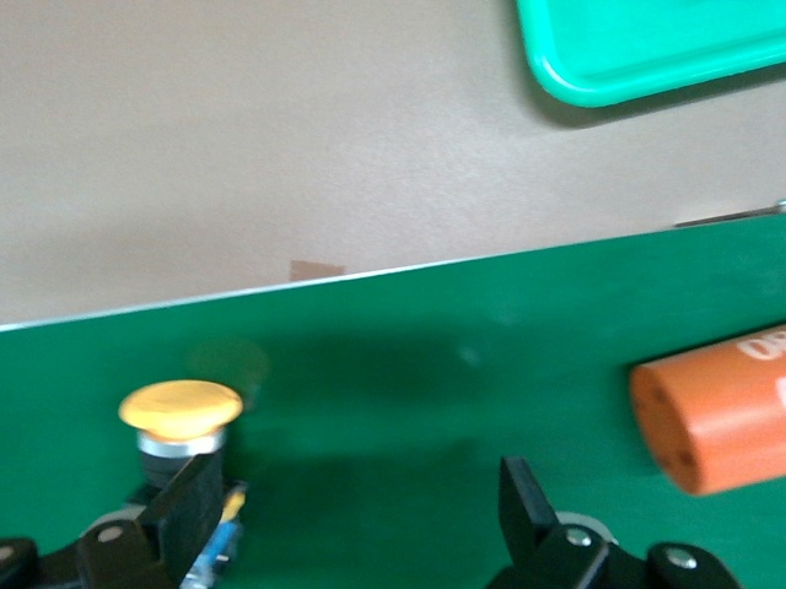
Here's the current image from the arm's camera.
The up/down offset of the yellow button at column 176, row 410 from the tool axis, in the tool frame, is 0.6 in up.
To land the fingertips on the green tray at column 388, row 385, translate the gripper 0.3 in to the right, 0.9 in up and 0.8 in forward.
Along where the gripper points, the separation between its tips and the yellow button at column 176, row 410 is 0.6 in.
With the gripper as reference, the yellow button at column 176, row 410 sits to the left.
